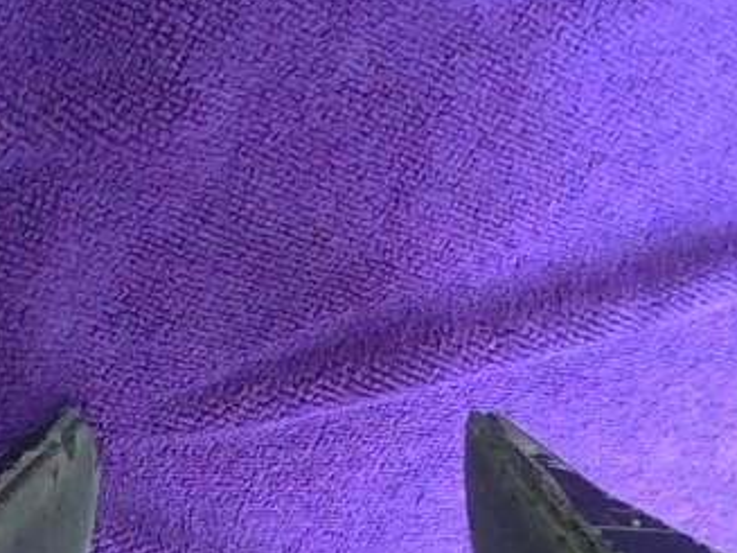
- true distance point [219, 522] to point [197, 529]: 4 millimeters
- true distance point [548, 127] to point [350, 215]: 35 millimeters
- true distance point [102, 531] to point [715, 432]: 134 millimeters
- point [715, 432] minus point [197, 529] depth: 52 millimeters
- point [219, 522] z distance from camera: 167 millimeters
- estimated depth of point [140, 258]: 138 millimeters
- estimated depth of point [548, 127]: 159 millimeters
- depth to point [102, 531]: 155 millimeters
